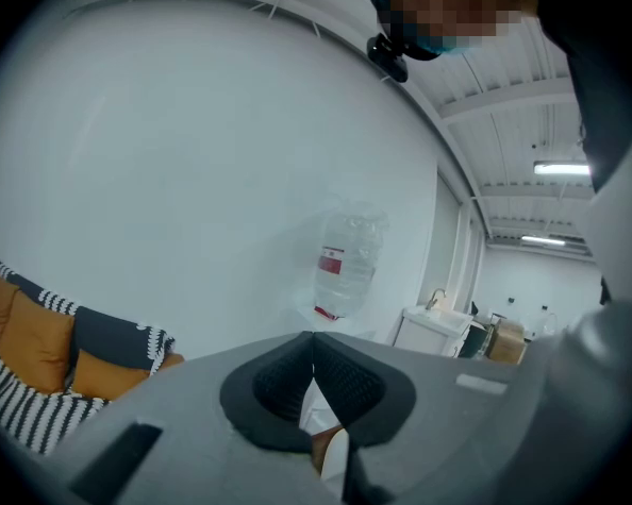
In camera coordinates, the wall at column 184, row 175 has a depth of 50 cm.
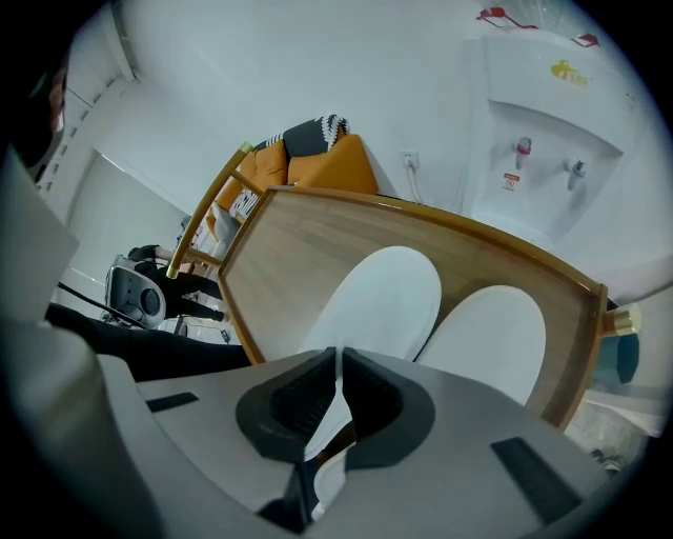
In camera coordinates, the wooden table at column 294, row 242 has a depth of 27 cm.
